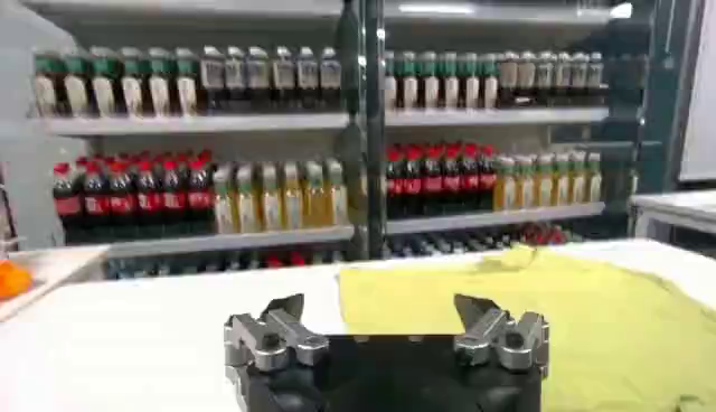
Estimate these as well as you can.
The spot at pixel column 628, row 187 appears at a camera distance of 133.3 cm.
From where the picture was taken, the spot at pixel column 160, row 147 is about 133.5 cm away.
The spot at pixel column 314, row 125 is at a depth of 114.6 cm.
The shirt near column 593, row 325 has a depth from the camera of 48.2 cm.
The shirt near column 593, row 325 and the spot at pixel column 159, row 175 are 113.0 cm apart.
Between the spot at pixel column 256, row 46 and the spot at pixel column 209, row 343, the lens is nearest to the spot at pixel column 209, row 343.
